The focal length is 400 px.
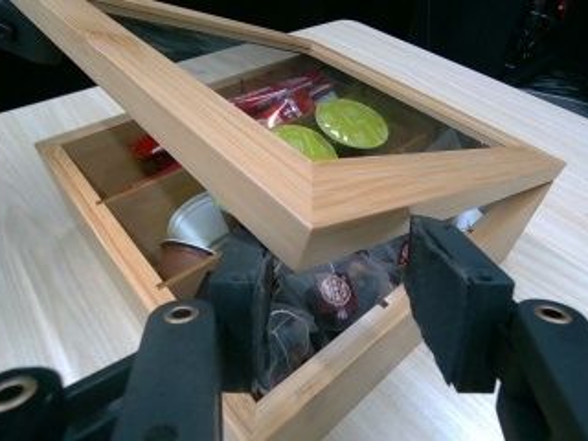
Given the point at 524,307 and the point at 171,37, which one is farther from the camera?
the point at 171,37

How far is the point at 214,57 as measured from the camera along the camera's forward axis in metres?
0.281

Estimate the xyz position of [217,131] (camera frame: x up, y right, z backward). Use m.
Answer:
(0.023, -0.020, -0.105)

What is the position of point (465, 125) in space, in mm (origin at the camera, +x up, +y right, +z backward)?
(64, 117, -267)

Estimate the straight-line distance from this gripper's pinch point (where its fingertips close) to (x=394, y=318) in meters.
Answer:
0.073

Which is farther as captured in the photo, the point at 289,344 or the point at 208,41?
the point at 208,41

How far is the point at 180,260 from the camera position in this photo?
0.712 feet

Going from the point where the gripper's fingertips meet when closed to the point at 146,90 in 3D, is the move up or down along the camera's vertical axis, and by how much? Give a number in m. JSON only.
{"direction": "up", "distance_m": 0.045}

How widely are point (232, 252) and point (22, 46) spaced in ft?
0.633

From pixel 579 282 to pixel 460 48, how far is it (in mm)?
1607

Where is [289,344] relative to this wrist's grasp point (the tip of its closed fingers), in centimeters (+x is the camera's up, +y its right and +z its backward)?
(-4.5, -1.4, -5.3)

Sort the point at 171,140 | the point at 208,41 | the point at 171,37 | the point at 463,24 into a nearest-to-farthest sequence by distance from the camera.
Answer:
the point at 171,140, the point at 171,37, the point at 208,41, the point at 463,24

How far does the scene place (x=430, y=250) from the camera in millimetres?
83

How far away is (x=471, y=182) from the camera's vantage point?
15.9 cm

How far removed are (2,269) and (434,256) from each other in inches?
11.76

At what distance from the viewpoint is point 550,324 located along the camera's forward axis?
0.062 metres

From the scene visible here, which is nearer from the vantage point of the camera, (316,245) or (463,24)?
(316,245)

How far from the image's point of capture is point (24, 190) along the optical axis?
33.1cm

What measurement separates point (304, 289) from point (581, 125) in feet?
1.368

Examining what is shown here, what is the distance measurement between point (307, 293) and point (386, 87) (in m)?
0.191

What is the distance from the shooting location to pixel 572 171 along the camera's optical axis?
36.9 cm

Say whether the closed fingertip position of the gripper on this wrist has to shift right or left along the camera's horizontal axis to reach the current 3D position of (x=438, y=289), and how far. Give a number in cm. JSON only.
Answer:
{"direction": "right", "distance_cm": 1.7}

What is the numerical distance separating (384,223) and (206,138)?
49 mm

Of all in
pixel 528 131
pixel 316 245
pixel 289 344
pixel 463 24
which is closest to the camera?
pixel 316 245

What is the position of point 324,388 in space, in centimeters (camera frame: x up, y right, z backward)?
(-6.3, 1.1, -14.8)

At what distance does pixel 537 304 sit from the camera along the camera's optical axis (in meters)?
0.067

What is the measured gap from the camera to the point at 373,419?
0.210 meters
